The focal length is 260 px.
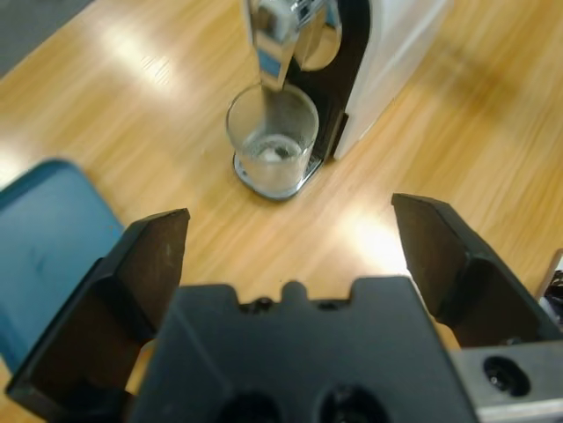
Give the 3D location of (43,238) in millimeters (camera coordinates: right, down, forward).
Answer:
(-269, 11, 284)

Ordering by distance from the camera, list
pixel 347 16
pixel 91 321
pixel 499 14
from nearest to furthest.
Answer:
1. pixel 91 321
2. pixel 347 16
3. pixel 499 14

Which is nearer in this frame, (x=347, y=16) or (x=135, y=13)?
(x=347, y=16)

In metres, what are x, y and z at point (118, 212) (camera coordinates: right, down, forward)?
(-0.191, -0.018, 0.294)

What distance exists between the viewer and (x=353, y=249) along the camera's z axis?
296 millimetres

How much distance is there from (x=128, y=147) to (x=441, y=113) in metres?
0.393

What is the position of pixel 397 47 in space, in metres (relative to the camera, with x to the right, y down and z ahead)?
(0.074, -0.122, 0.175)

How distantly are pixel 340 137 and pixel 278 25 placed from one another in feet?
0.432

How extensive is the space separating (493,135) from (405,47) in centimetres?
22.3

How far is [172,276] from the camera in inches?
4.01

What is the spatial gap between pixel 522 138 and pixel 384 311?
42.4 centimetres

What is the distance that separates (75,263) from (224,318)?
1.035ft

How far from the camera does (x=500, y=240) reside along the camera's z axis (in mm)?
304

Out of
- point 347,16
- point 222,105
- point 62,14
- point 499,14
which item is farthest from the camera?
point 62,14

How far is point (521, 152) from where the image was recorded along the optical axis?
32.9 cm

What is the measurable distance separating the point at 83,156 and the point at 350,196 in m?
0.320

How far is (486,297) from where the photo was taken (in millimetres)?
72

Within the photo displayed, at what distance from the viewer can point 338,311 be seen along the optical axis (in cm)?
5.2

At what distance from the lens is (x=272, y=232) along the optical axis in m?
0.297

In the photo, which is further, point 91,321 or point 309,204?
point 309,204

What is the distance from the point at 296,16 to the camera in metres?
0.135

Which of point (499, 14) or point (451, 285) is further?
point (499, 14)

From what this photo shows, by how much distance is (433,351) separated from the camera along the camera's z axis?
0.045 meters
